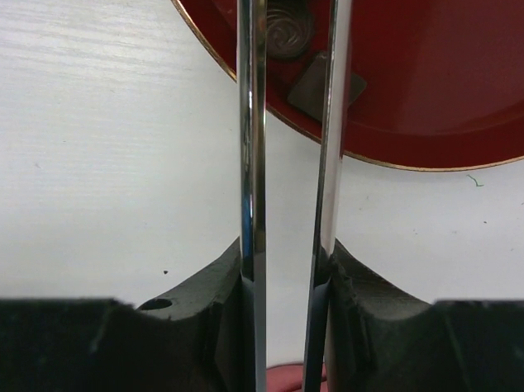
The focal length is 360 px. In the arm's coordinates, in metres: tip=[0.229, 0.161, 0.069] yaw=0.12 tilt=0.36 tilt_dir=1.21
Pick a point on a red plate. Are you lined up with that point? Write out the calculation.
Red plate: at (499, 74)
Spot straight below the gripper: (268, 166)
Offset right in the picture: about 0.124 m
Offset up in the picture: about 0.046 m
Picture right, in the arm's axes = (cos(yaw), sin(yaw)) = (cos(0.12), sin(0.12)) = (0.993, 0.120)
Picture up, in the arm's axes = (-sin(yaw), cos(yaw)) = (-0.120, 0.993)
Move = offset right * picture right + offset up * picture up = 0.124 * (0.993, 0.120) + 0.046 * (-0.120, 0.993) = (0.118, 0.061) m
Goal = tip + move = (0.229, 0.161) + (0.118, 0.061) = (0.347, 0.222) m
Length of the move = sqrt(0.118^2 + 0.061^2) = 0.133 m
Lined up (within 0.02 m)? 0.133 >= 0.02, so no
